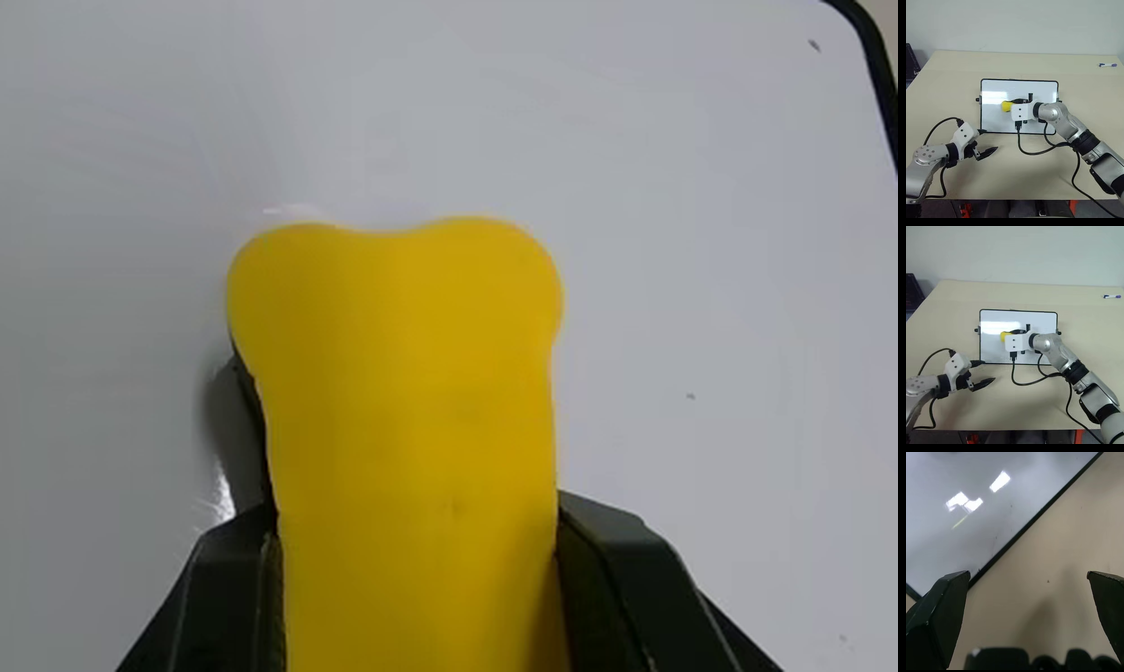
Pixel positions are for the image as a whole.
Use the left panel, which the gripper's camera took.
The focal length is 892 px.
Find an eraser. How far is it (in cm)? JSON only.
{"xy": [411, 523], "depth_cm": 8.8}
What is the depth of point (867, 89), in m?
0.150
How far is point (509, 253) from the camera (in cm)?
9.8
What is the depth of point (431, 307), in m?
0.095
